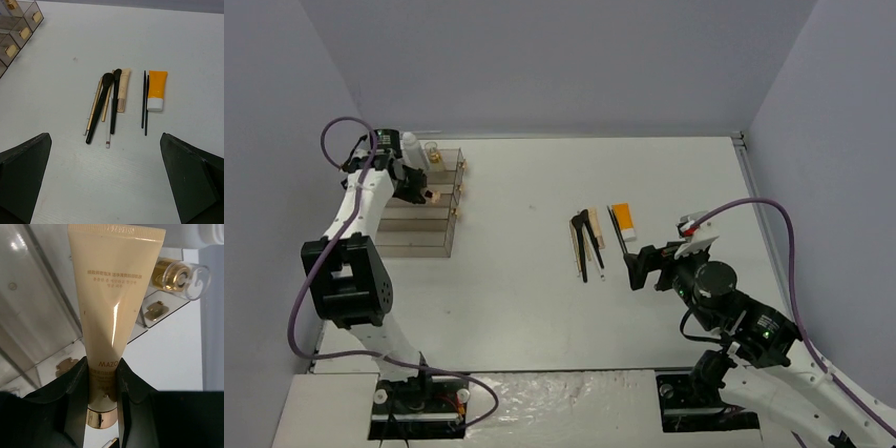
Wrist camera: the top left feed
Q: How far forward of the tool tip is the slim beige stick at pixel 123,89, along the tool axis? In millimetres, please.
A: 250
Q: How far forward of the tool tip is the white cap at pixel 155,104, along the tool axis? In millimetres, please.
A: 199
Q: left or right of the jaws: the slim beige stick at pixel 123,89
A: right
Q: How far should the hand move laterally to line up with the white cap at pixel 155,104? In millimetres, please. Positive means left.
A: -112
